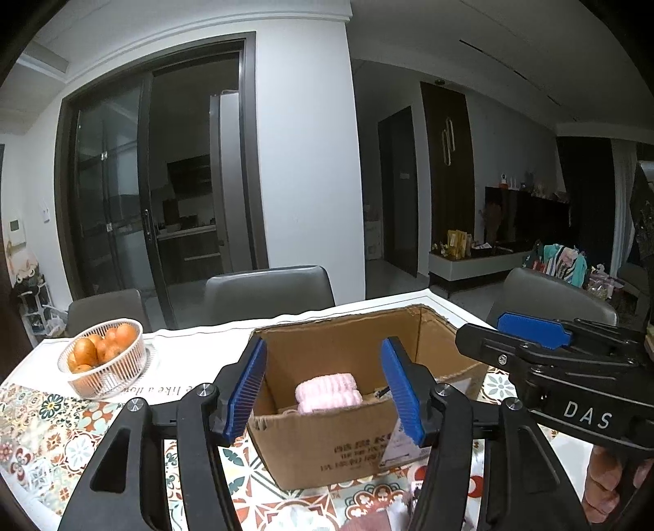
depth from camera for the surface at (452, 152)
Around 220.8 centimetres.
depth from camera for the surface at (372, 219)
Around 366.0 centimetres.
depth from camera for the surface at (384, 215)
Around 355.2 centimetres.
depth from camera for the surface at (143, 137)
Around 106.9 centimetres.
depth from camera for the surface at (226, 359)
Around 47.3 centimetres.
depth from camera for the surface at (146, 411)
Around 6.1 centimetres.
